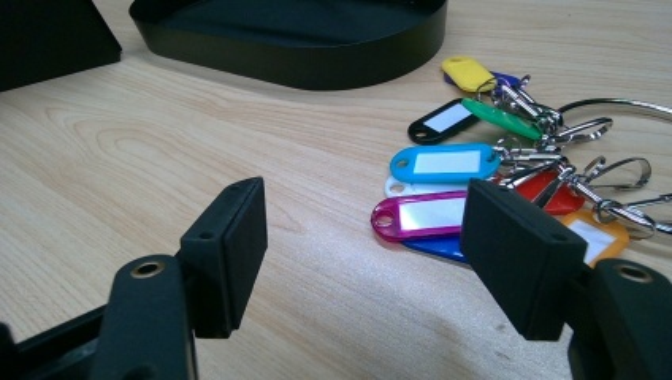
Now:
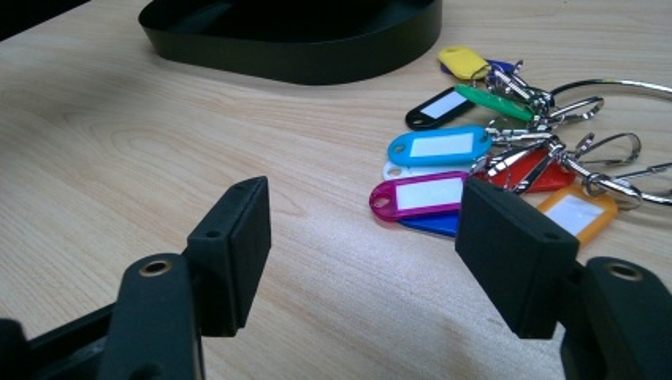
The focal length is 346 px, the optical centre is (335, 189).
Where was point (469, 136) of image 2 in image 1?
[476, 154]
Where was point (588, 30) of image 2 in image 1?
[593, 46]
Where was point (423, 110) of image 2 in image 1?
[426, 122]
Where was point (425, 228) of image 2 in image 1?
[430, 251]
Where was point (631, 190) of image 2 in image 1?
[643, 219]
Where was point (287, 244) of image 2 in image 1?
[283, 262]
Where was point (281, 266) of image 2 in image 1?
[276, 286]
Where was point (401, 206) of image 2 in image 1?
[405, 226]
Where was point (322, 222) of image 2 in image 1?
[321, 239]
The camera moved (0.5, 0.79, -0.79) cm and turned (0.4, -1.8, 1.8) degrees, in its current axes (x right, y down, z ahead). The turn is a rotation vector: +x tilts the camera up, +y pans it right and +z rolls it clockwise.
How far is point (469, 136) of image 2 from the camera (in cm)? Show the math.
Same point in image 1: (476, 154)
Lens distortion: small
Without the rotation = (476, 154) rotated by (-0.4, 1.8, -1.8) degrees = (488, 151)
Shift in x = 488 - 469 = 19 px
Pixels from centre = 488 - 335 = 153 px
Depth = (focal length × move right - pixels from centre × move ahead) / shift = (346 × 0.5 - 153 × (-0.79)) / 19 = (173 - (-120.87)) / 19 = 293.87 / 19 = 15.5 cm
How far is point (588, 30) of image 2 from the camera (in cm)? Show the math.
Same point in image 1: (593, 46)
Lens distortion: small
Without the rotation = (593, 46) rotated by (-0.4, 1.8, -1.8) degrees = (605, 37)
Shift in x = 605 - 588 = 17 px
Pixels from centre = 605 - 335 = 270 px
Depth = (focal length × move right - pixels from centre × move ahead) / shift = (346 × 0.5 - 270 × (-0.79)) / 17 = (173 - (-213.3)) / 17 = 386.3 / 17 = 22.7 cm
